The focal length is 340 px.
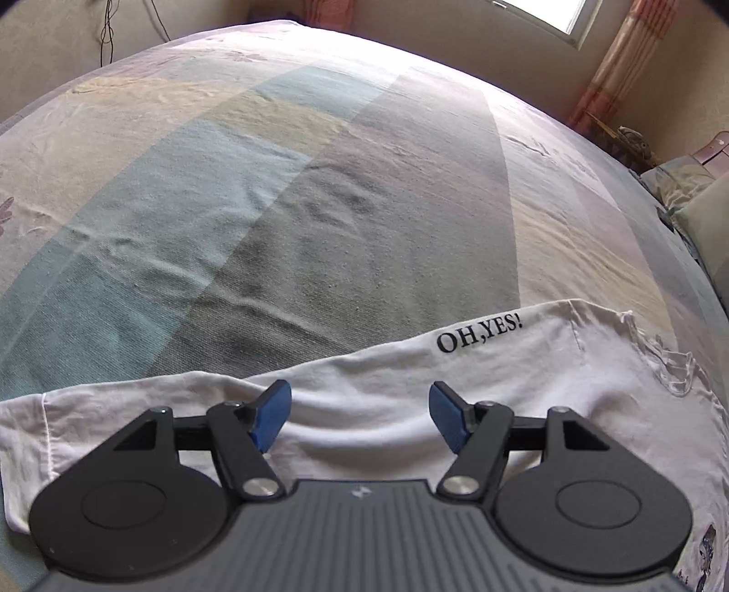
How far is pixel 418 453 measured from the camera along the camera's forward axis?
0.622ft

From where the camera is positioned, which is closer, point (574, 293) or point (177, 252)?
point (177, 252)

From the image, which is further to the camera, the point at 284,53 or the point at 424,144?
the point at 284,53

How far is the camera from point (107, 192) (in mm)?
248

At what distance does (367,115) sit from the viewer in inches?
17.80

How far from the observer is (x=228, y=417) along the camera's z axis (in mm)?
90

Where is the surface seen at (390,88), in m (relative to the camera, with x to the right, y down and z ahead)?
(0.058, -0.442, 0.582)

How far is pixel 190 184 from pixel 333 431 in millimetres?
254

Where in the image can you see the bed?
(274, 182)

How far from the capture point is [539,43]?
146.7 centimetres

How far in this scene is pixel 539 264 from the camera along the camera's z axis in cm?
33.7

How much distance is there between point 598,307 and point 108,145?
2.015 feet

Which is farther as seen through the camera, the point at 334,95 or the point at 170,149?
the point at 334,95

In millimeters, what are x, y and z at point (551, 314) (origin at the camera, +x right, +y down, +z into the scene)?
(185, 7, 294)

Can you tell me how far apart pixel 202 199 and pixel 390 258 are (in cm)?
17.5

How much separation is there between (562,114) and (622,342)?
225.4 cm

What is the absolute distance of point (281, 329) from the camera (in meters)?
0.219

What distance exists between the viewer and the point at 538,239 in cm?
36.9
